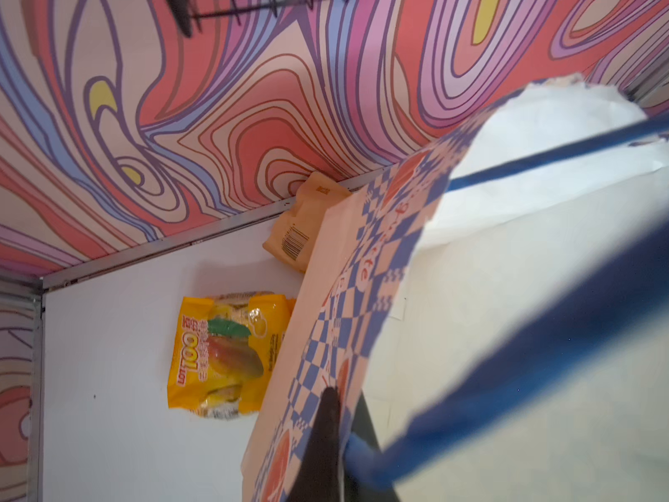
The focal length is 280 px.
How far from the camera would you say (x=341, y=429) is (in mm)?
74

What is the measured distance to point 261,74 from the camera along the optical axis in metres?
0.311

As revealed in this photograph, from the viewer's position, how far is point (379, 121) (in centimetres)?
43.4

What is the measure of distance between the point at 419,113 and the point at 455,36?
109mm

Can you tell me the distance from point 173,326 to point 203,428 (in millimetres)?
143

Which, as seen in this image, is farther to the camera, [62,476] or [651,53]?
[651,53]

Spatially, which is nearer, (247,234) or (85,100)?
(85,100)

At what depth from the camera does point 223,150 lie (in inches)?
15.00

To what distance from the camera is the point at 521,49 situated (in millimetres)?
407

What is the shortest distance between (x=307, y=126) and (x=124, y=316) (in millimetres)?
388

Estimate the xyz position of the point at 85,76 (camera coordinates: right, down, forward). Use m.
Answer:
(-0.231, -0.151, 0.257)

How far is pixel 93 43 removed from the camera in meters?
0.239

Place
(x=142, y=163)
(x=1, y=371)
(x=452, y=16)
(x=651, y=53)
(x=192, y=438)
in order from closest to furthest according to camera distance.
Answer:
(x=452, y=16)
(x=142, y=163)
(x=192, y=438)
(x=1, y=371)
(x=651, y=53)

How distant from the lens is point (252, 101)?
0.335 meters

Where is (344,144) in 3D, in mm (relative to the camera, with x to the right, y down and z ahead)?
(16, -160, 450)

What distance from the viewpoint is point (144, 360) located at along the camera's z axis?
41.1 cm

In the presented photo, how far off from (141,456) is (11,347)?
275 millimetres

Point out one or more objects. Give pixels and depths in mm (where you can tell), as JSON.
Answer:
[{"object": "blue cord handle", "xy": [540, 369]}, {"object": "yellow packet", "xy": [218, 352], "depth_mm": 362}]
